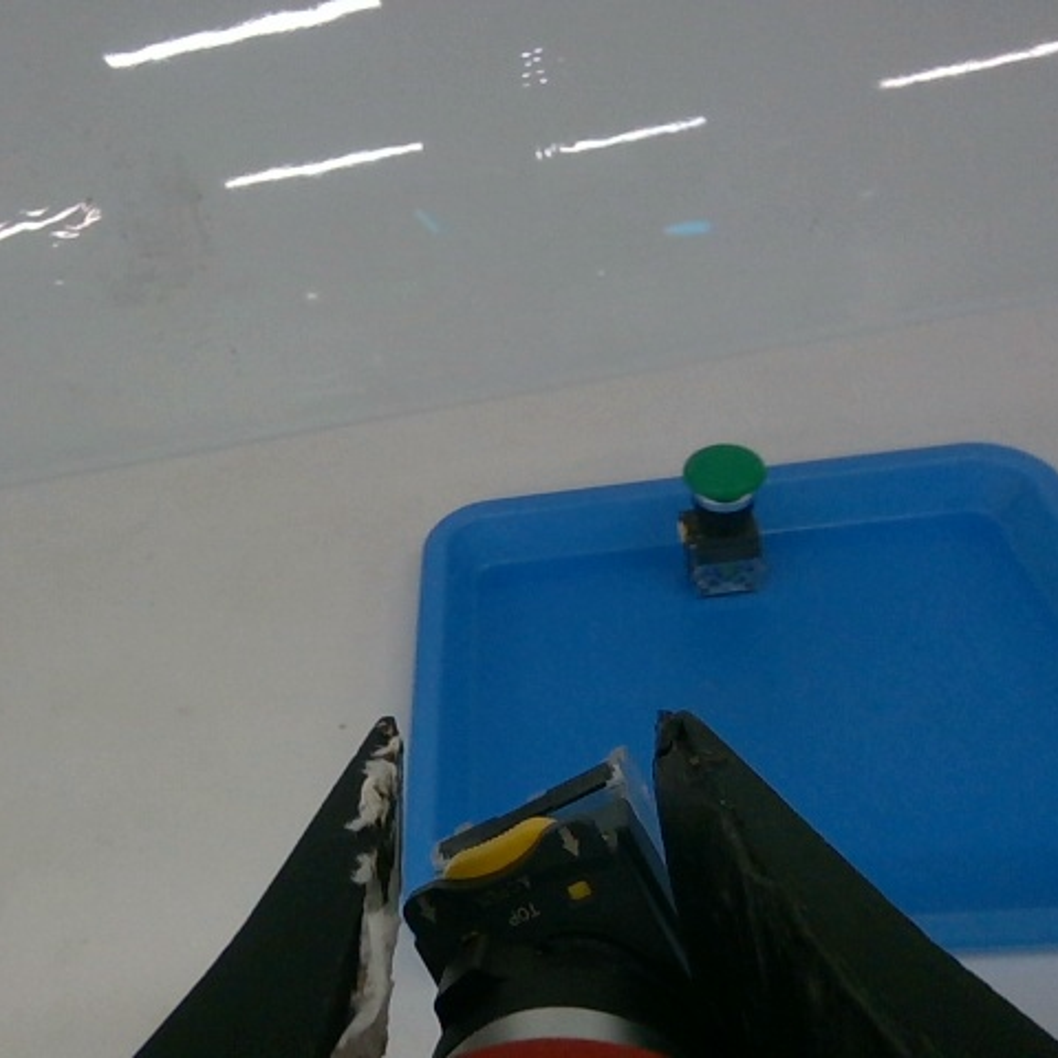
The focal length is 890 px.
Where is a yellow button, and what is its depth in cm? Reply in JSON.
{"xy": [488, 858], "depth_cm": 8.9}
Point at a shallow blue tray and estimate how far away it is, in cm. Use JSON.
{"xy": [929, 677], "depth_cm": 40.4}
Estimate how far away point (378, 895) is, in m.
0.07
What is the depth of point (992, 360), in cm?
57.0
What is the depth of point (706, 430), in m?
0.57
